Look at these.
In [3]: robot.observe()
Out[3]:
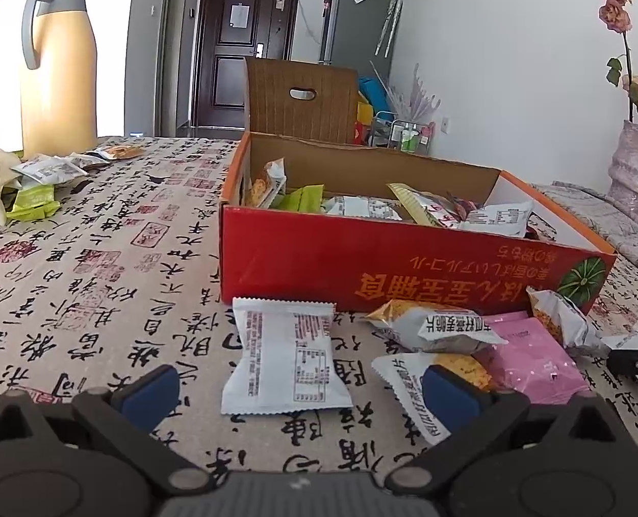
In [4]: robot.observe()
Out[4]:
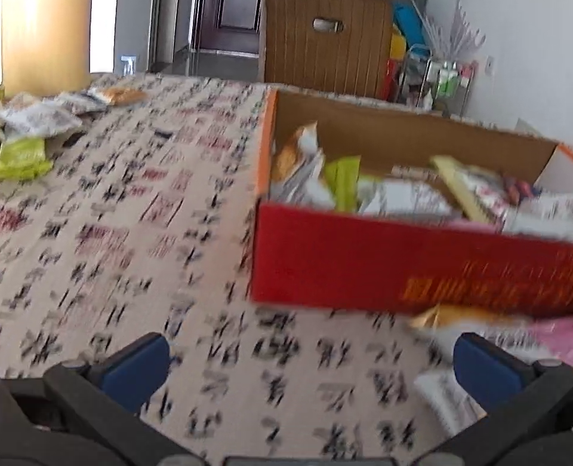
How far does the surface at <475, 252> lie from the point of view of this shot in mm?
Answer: The depth of the surface at <475, 252> is 233 millimetres.
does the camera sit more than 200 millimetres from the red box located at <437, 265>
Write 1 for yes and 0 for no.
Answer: 1
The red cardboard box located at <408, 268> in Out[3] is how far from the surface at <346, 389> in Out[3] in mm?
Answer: A string stretched from the surface at <346, 389> in Out[3] to the red cardboard box located at <408, 268> in Out[3] would measure 91 millimetres.
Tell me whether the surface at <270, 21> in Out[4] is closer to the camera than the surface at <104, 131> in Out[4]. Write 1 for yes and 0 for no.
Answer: 0
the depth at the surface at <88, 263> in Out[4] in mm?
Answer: In camera coordinates, the surface at <88, 263> in Out[4] has a depth of 268 millimetres.
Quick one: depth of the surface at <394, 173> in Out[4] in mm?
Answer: The range from the camera to the surface at <394, 173> in Out[4] is 446 millimetres.
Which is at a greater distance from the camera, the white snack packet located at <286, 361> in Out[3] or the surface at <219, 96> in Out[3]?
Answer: Comparing the surface at <219, 96> in Out[3] and the white snack packet located at <286, 361> in Out[3], the more distant object is the surface at <219, 96> in Out[3].
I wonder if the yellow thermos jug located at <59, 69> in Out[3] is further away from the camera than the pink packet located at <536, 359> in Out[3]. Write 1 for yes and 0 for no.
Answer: 1
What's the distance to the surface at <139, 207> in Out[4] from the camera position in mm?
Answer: The z-distance from the camera to the surface at <139, 207> in Out[4] is 332 millimetres.
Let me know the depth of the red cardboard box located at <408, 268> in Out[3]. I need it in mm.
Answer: The red cardboard box located at <408, 268> in Out[3] sits 237 millimetres from the camera.
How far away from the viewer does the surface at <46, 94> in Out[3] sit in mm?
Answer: The camera's distance to the surface at <46, 94> in Out[3] comes out to 433 millimetres.
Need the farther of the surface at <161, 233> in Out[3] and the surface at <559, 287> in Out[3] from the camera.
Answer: Ranking the surface at <161, 233> in Out[3] and the surface at <559, 287> in Out[3] by depth, the farther comes out as the surface at <161, 233> in Out[3].
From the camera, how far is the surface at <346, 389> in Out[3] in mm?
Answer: Seen from the camera, the surface at <346, 389> in Out[3] lies at a depth of 183 millimetres.
